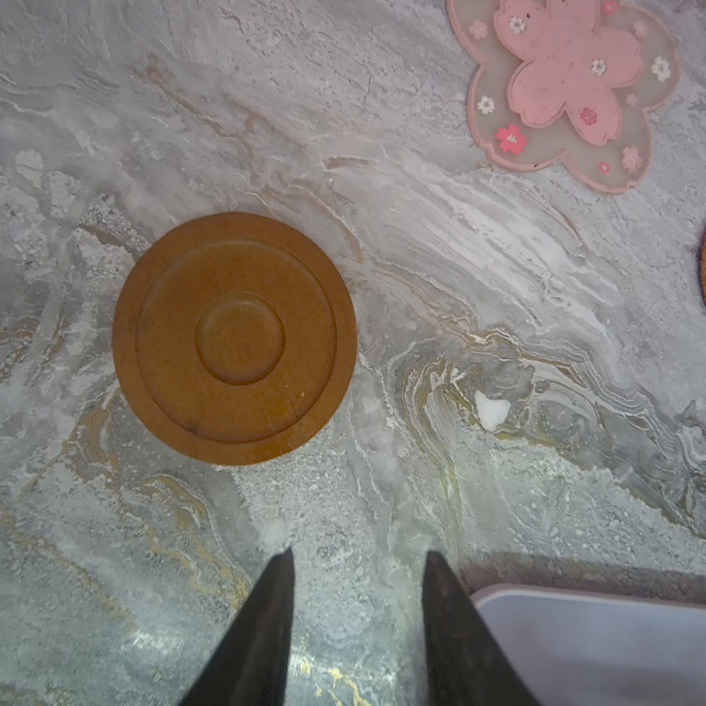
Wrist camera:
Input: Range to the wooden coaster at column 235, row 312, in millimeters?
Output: In this image, the depth of the wooden coaster at column 235, row 312 is roughly 189 mm.
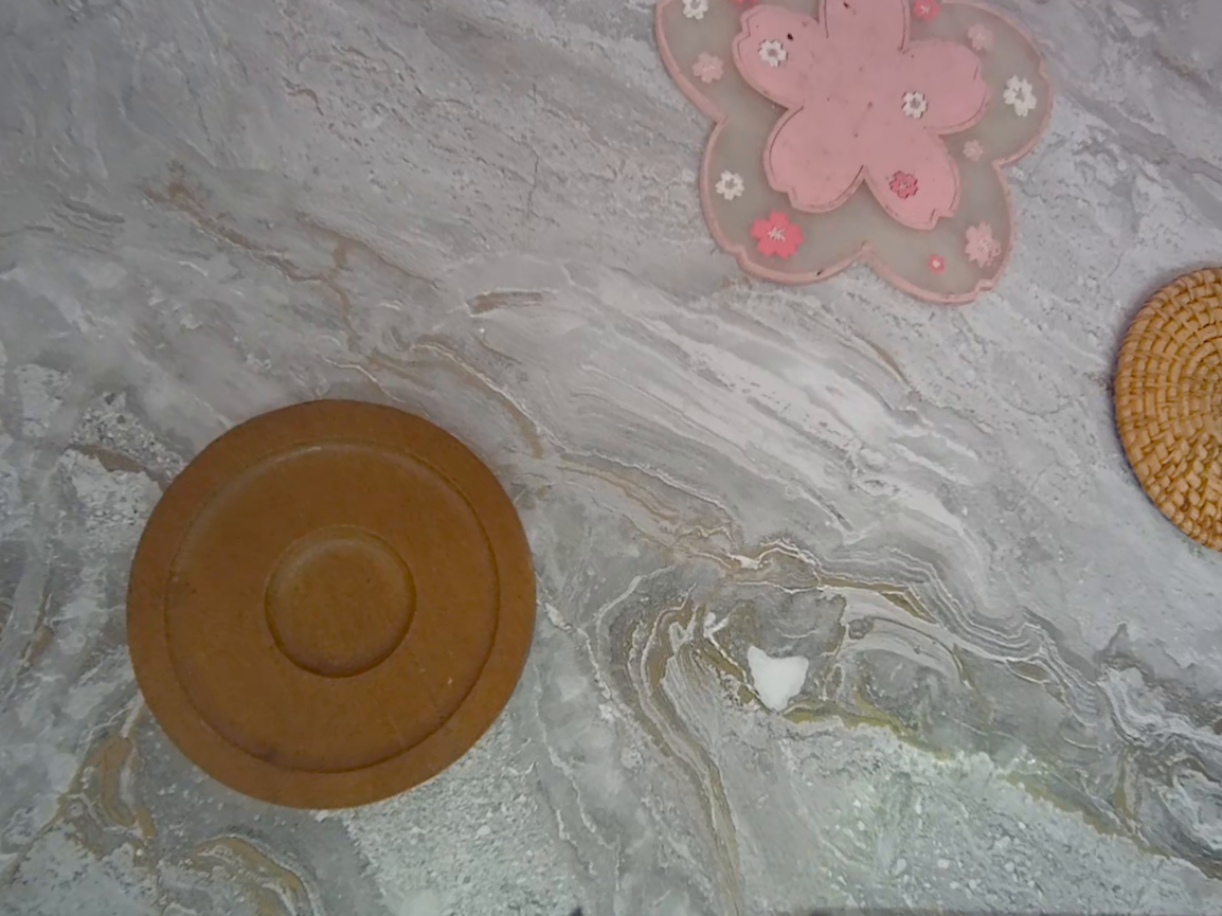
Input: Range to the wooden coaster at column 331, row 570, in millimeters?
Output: In this image, the depth of the wooden coaster at column 331, row 570 is roughly 211 mm.
